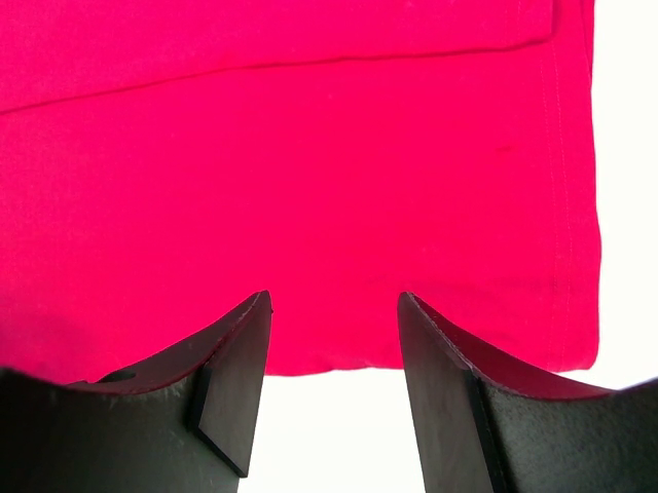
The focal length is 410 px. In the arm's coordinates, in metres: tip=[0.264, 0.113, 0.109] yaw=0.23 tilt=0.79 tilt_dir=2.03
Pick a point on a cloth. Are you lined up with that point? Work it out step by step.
Cloth: at (336, 156)
Spot straight below the gripper: (372, 265)
Error right in the image ≈ -0.021 m
Error up in the image ≈ 0.064 m
Image right, in the arm's axes = (cos(yaw), sin(yaw)) = (cos(0.23), sin(0.23)) = (0.974, 0.228)
Image up, in the arm's axes = (-sin(yaw), cos(yaw)) = (-0.228, 0.974)
Move = error right × image right + error up × image up = -0.021 × (0.974, 0.228) + 0.064 × (-0.228, 0.974) = (-0.035, 0.058) m
New position = tip + move = (0.264, 0.113) + (-0.035, 0.058) = (0.229, 0.171) m
Length of the move = √((-0.035)² + 0.058²) = 0.068 m
Lined up (within 0.02 m)? 0.068 ≥ 0.02, so no
